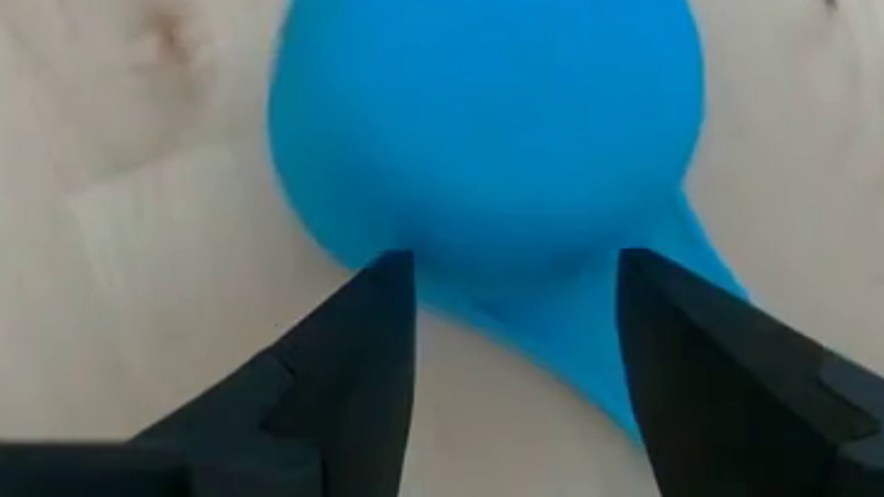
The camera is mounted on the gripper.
The horizontal and vertical correction to target the light blue cup at (490, 76) is 0 cm left and 3 cm up.
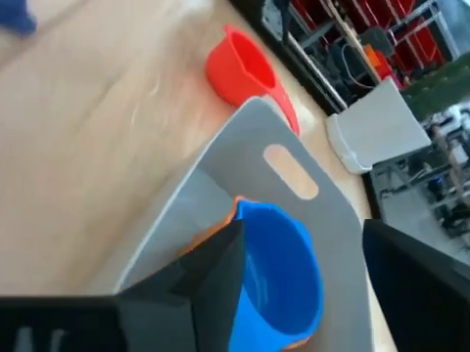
The horizontal and vertical correction to target the red measuring cup at (242, 76) is 4 cm left and 4 cm up.
